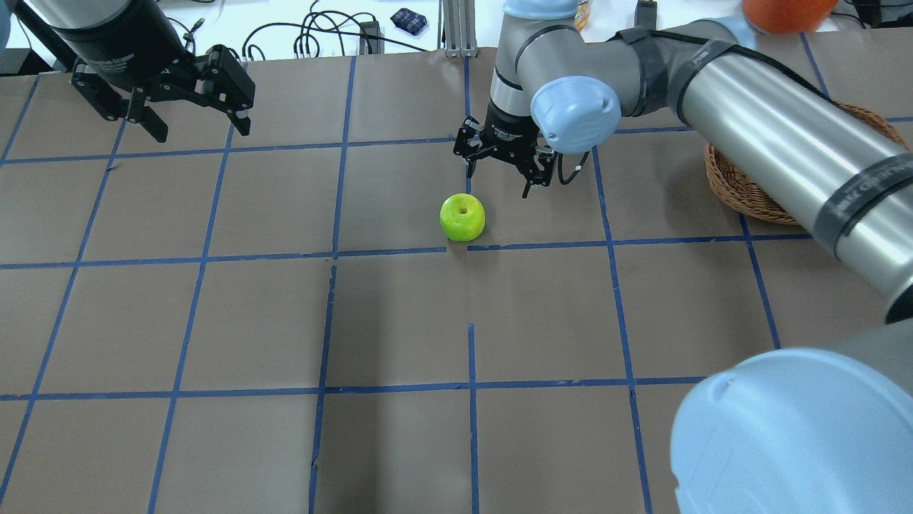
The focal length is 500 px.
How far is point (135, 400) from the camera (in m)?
0.804
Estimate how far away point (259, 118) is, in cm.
103.7
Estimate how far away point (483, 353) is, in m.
0.803
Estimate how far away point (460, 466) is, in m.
0.740
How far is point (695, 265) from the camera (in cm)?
84.8
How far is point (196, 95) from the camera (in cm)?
46.7
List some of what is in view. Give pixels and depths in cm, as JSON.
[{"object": "dark blue pouch", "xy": [413, 23], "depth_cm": 121.0}, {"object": "aluminium frame post", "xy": [460, 38], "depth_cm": 102.3}, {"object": "black power adapter", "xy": [371, 36], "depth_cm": 117.9}]
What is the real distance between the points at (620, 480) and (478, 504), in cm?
20.7
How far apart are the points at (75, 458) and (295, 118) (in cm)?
70.2
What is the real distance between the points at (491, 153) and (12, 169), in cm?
100.9
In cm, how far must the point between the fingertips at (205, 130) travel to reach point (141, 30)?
15.6
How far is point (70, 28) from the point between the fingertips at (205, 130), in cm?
17.7
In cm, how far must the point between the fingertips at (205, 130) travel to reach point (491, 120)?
33.5
